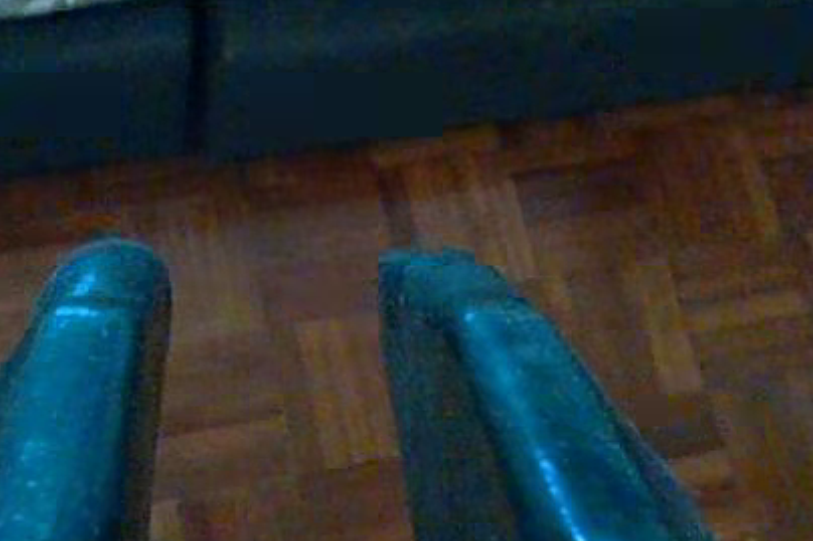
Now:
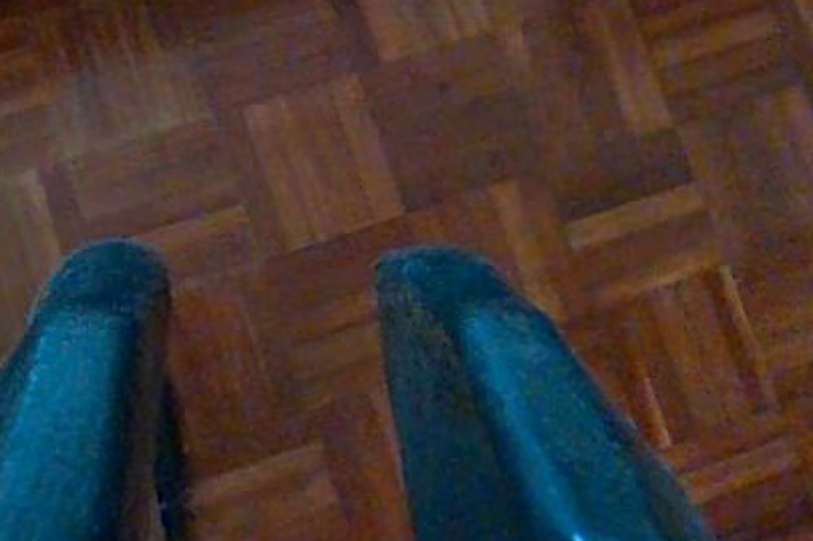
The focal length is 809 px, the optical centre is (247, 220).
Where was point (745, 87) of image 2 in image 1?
[776, 361]
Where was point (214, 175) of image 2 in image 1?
[260, 385]
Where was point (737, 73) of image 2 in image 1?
[768, 347]
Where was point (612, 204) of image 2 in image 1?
hidden
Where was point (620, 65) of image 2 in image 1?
[657, 325]
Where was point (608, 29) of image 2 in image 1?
[647, 289]
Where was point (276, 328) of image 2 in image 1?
out of view
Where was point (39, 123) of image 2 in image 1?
hidden
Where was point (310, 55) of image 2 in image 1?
[365, 280]
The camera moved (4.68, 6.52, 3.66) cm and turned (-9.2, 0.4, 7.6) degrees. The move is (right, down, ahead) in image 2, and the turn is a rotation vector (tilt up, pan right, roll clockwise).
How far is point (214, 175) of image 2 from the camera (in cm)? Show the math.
In image 1: (260, 385)
Lens distortion: small
Corrected for the turn = (260, 385) rotated by (9.2, -0.4, -7.6) degrees = (267, 251)
Shift in y = 251 − 175 = 76 px
Pixels from centre = 251 − 220 = 31 px
Depth = (focal length × move down − pixels from centre × move ahead) / shift = (809 × 6.52 − 31 × 3.66) / 76 = (5274.68 − 113.46) / 76 = 5161.22 / 76 = 67.9 cm
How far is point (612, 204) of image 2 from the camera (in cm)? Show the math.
In image 1: hidden, so can't triangulate
Depth ≈ 70.6 cm
